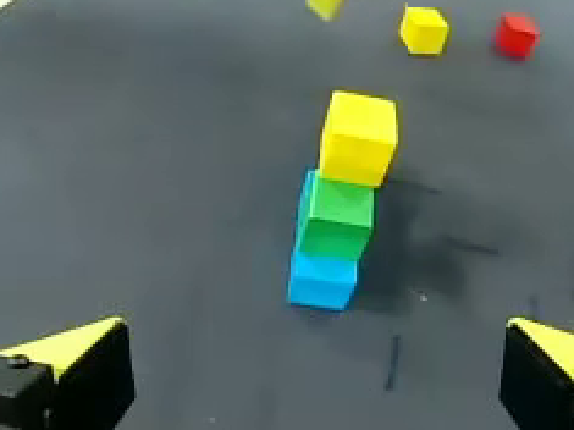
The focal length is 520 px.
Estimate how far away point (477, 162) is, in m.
0.36
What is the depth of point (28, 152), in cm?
29.0
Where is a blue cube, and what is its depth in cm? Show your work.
Position in the image: (323, 284)
Edges: (288, 276), (355, 287)
Size in pixels = √((355 - 288)² + (287 - 276)²) = 68 px
Actual size ≈ 3.3 cm
Distance = focal length · actual size / size in pixels = 520 · 3.3 / 68 = 25.2 cm
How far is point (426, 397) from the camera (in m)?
0.23
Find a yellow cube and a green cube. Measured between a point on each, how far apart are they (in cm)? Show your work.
Yellow cube: pixel (360, 120), depth ≈ 23.3 cm
Green cube: pixel (333, 211), depth ≈ 23.3 cm
Offset in the image plane ≈ 4.3 cm
Depth offset = 23.3 - 23.3 = 0.0 cm
Distance = √(offset in the image plane² + depth offset²) = √(4.3² + 0.0²) = 4.3 cm
